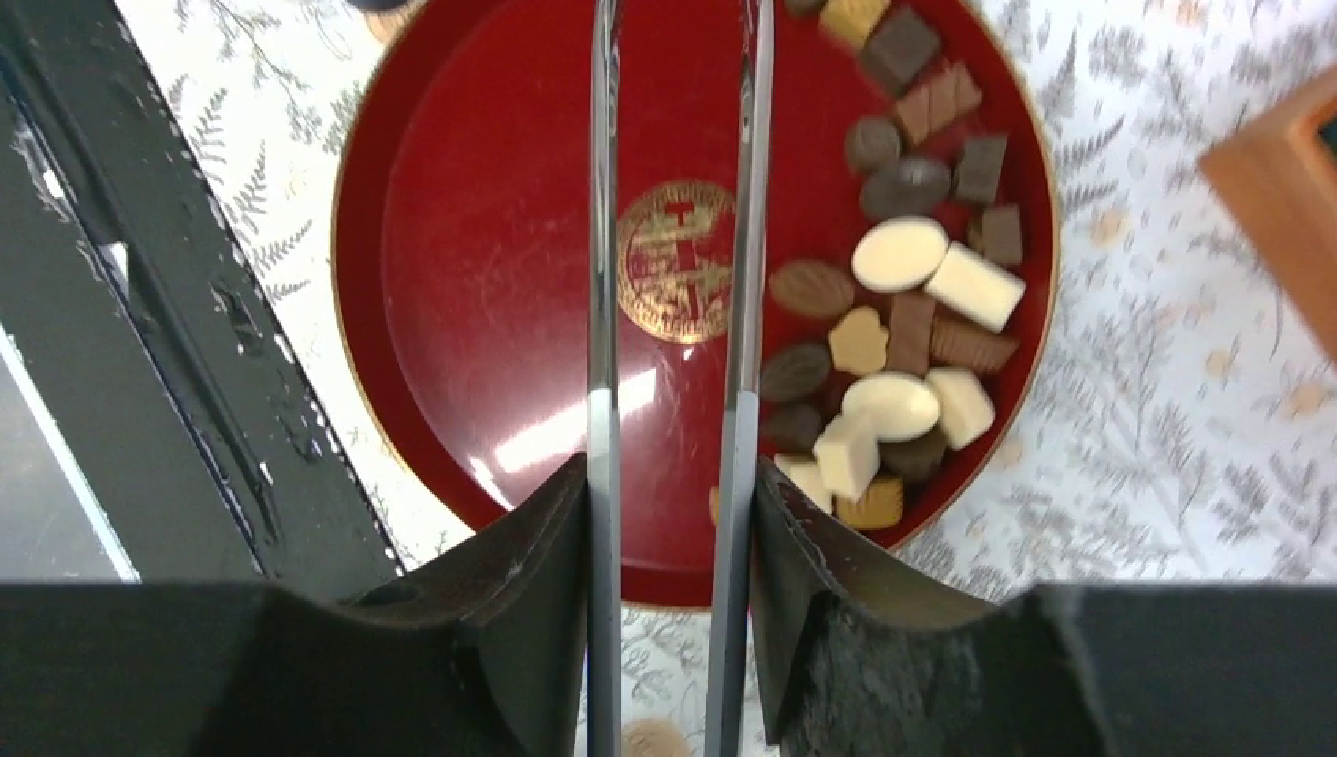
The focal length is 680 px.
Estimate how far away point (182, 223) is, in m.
0.317
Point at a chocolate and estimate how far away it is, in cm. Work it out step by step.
Pixel: (907, 188)
Endpoints: (860, 195), (951, 179)
Apparent size = √((951 − 860)² + (195 − 179)²) = 92 px
True size ≈ 3.7 cm
Depth = focal length × true size ÷ apparent size = 680 × 3.7 ÷ 92 = 27.3 cm
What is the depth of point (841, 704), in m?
0.064
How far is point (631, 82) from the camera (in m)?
0.300
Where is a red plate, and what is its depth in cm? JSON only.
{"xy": [461, 216], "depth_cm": 30.8}
